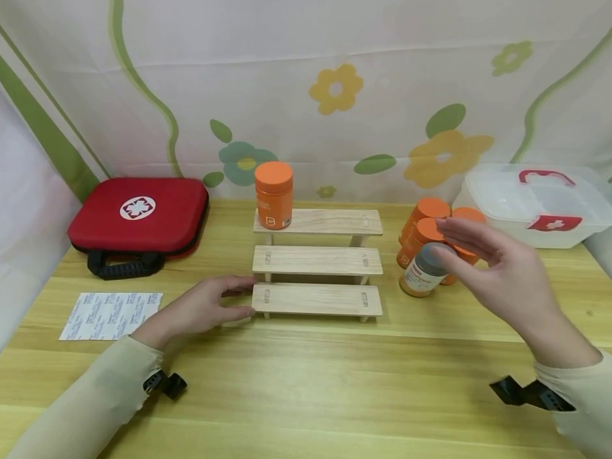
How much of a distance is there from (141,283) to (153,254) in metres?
0.065

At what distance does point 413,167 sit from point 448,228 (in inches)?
10.27

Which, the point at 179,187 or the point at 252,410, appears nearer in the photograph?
the point at 252,410

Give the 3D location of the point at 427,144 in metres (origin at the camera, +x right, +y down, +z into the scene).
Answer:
(0.219, -0.172, 0.577)

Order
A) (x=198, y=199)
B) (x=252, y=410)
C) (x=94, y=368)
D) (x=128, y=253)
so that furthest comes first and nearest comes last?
(x=198, y=199) → (x=128, y=253) → (x=252, y=410) → (x=94, y=368)

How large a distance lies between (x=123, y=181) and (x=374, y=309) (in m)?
0.584

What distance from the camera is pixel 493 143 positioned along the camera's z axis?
590 millimetres

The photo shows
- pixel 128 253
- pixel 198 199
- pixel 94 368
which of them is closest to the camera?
pixel 94 368

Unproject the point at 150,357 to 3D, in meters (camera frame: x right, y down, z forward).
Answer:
(-0.187, 0.171, 0.341)

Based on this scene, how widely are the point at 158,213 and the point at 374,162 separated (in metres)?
0.432

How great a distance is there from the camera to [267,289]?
1.578 ft

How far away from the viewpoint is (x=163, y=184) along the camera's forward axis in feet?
2.002

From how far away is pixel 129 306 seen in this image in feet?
1.586

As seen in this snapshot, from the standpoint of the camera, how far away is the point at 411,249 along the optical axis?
1.737 feet

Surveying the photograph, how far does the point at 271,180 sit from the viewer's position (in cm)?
38.5

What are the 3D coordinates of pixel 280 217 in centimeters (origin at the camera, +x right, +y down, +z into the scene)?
(-3.9, -2.0, 43.9)

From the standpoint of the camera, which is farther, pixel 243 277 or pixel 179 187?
pixel 179 187

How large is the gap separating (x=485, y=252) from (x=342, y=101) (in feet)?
1.034

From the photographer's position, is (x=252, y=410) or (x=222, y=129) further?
(x=222, y=129)

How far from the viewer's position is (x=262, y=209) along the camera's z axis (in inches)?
17.01

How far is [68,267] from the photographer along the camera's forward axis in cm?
53.1

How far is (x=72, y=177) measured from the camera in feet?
1.791

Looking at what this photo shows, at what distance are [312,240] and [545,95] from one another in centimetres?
44.8
